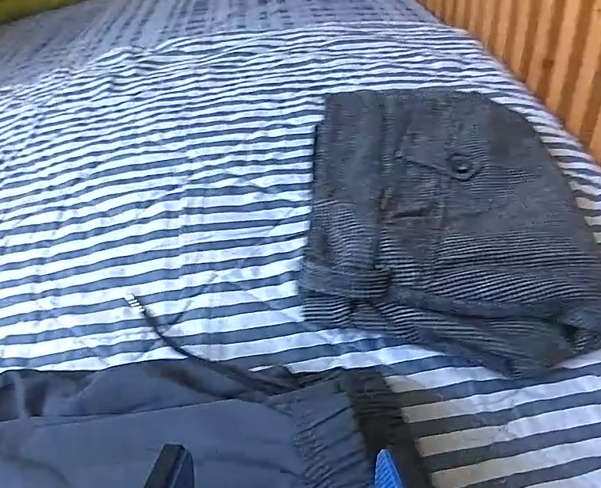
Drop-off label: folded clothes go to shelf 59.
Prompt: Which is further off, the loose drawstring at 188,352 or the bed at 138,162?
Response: bed

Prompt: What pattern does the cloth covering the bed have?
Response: Striped

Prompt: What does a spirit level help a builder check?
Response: Whether a surface is level

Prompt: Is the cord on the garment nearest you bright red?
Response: No, the cord is dark.

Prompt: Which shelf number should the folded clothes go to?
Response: The folded clothes should go to shelf 59.

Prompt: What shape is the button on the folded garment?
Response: Small and round

